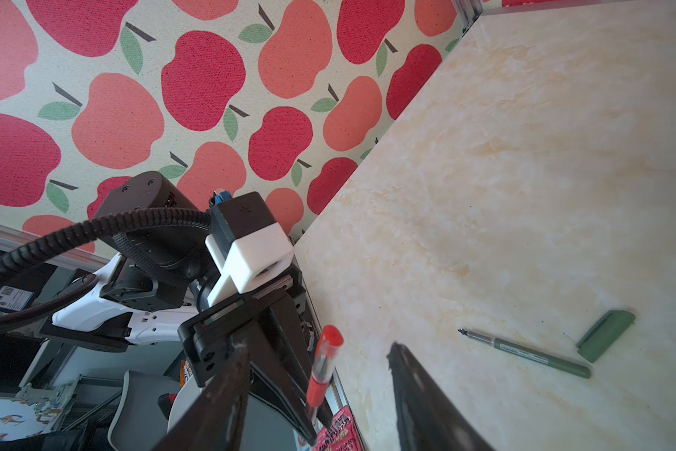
Input: Asked to hand over the left-hand one of the two as seen in the picture, which would you give, the red plastic pen at (331, 339) or the dark green pen cap at (617, 320)?
Output: the red plastic pen
Input: Does the dark green pen cap at (617, 320) appear somewhere other than right of the photo's centre?
Output: no
